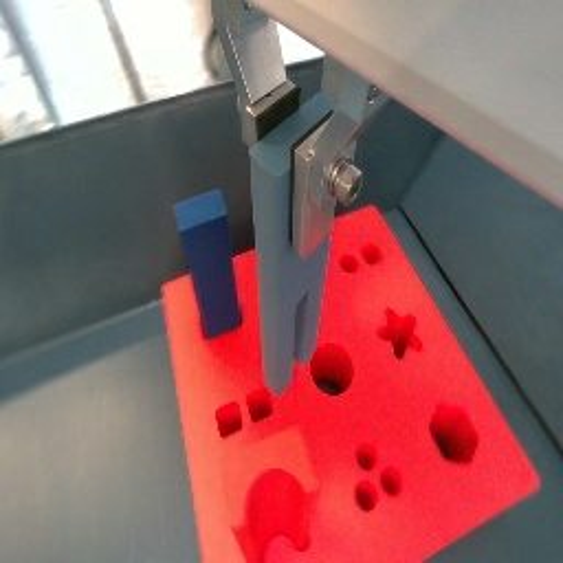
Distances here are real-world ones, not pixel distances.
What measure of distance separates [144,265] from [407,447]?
0.272m

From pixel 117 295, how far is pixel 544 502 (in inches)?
16.02

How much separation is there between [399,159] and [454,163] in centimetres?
6.0

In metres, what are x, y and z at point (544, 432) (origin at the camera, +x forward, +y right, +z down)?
(0.300, 0.237, 0.100)

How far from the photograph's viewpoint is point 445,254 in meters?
0.382

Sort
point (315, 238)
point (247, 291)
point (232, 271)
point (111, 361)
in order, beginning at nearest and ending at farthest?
point (315, 238)
point (232, 271)
point (247, 291)
point (111, 361)

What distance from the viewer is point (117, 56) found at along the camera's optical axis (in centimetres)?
33.3

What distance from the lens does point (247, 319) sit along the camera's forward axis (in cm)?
30.2

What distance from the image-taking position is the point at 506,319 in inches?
12.95

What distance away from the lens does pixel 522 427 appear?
0.302 meters

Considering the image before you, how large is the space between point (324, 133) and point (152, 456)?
0.262m

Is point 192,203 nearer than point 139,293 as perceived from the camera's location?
Yes

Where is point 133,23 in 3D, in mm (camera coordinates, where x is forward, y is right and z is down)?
(344, -144, -196)

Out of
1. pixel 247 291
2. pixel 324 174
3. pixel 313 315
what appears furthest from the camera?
pixel 247 291

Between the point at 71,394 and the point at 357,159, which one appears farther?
the point at 357,159

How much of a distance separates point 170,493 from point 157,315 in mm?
139

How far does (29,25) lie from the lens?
29.6 cm

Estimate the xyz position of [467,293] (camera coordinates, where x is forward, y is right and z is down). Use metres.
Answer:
(0.359, 0.203, 0.010)

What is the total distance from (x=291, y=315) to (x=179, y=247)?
201 millimetres

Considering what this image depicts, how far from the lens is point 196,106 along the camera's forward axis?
0.306 metres

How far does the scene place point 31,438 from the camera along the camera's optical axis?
304 millimetres

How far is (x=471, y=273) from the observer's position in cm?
35.9

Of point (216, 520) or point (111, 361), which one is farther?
point (111, 361)
